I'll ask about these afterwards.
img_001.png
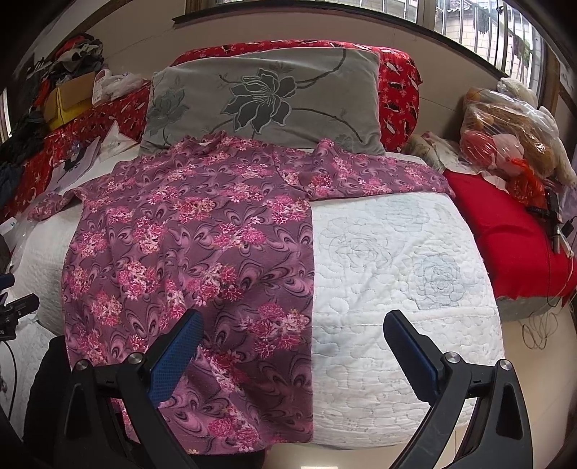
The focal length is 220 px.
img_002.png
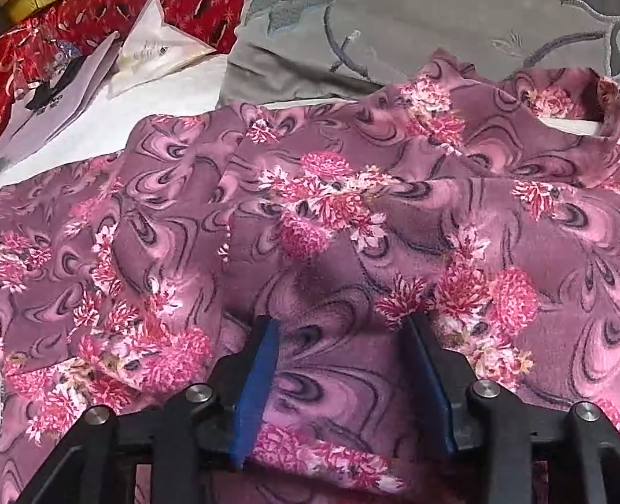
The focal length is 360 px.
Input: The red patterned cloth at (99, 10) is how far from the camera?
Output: approximately 452 millimetres
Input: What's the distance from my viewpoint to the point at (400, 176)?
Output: approximately 143 millimetres
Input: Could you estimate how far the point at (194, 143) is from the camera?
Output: approximately 189 millimetres
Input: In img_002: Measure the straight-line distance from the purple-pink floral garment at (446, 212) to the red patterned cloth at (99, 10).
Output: approximately 696 millimetres
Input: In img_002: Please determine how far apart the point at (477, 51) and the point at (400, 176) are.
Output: approximately 115 millimetres
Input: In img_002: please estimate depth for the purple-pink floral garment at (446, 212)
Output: approximately 115 millimetres
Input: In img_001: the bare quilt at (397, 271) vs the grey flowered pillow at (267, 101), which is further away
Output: the grey flowered pillow
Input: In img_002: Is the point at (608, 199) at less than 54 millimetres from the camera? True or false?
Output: false
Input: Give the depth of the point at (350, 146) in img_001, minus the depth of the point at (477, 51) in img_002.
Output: 299 millimetres
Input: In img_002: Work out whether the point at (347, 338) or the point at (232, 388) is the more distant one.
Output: the point at (347, 338)
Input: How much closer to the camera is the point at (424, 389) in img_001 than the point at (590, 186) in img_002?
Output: 62 millimetres
